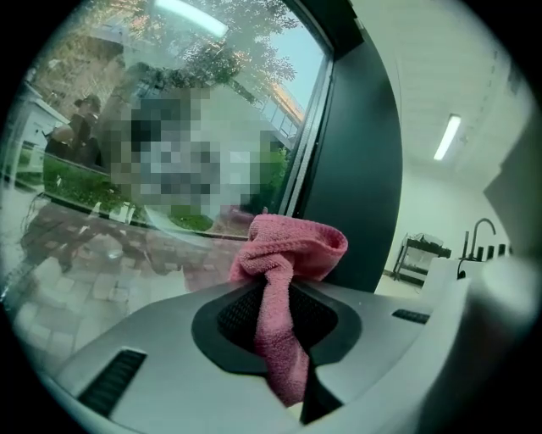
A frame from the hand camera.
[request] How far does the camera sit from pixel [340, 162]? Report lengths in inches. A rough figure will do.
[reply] 5 inches.
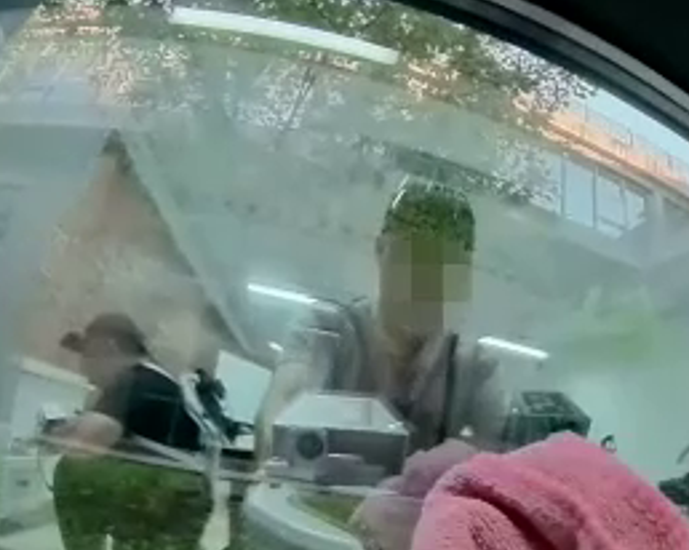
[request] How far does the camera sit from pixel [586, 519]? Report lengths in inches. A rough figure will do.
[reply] 3 inches.
